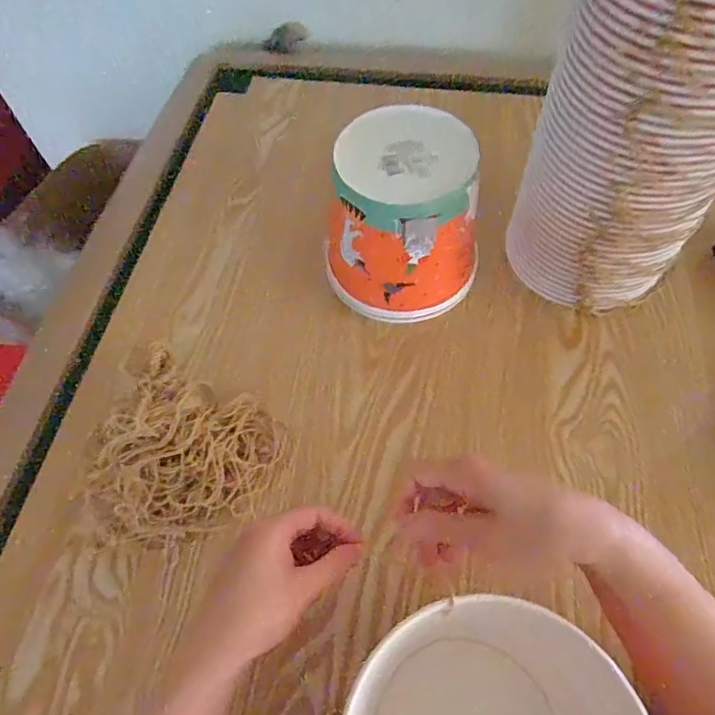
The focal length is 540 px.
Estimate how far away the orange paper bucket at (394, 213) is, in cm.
51.7
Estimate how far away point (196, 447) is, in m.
0.438
